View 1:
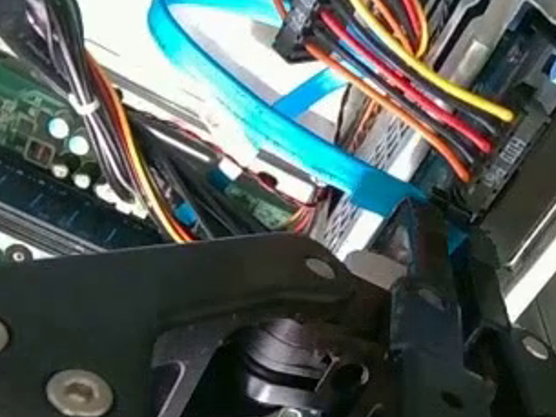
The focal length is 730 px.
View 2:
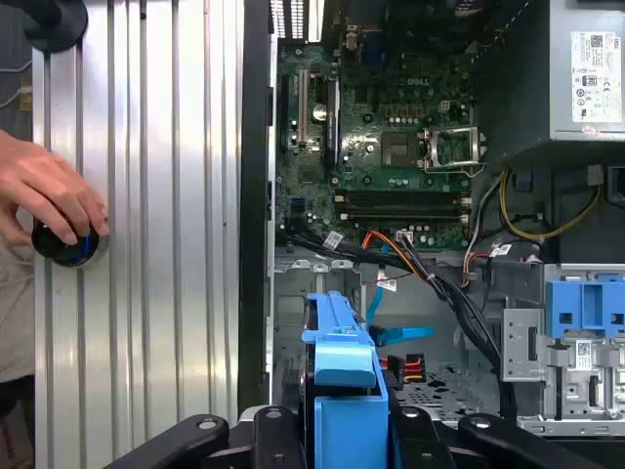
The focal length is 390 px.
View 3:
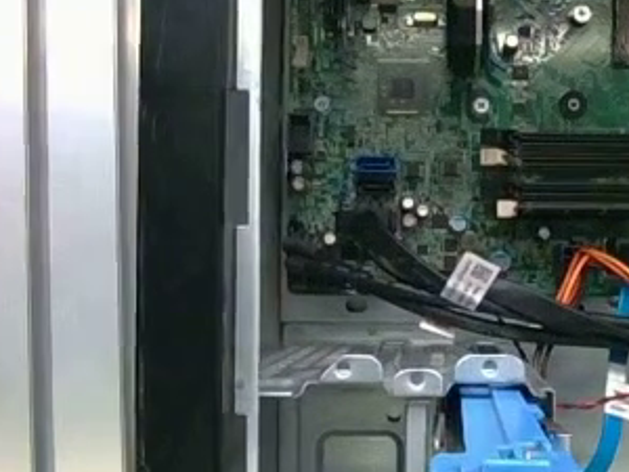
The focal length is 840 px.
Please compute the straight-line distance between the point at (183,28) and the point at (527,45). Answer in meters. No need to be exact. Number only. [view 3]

0.19

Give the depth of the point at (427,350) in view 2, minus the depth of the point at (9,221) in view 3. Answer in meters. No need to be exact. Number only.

0.09

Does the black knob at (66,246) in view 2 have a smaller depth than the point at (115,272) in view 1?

No

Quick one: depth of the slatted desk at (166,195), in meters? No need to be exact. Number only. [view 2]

0.48

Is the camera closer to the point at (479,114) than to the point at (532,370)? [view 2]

No

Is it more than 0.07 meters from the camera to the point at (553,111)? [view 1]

Yes

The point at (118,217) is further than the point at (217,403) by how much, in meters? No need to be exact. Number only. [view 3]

0.19

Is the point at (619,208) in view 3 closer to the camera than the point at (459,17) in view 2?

Yes

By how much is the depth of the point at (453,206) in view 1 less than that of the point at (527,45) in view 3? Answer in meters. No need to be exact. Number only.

0.19

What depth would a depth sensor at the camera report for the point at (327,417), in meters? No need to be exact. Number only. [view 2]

0.11

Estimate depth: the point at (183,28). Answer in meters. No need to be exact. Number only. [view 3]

0.20

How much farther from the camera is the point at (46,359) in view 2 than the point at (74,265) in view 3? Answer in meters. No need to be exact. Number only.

0.08

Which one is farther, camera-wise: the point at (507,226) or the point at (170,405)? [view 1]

point at (507,226)

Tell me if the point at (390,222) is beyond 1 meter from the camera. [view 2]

No

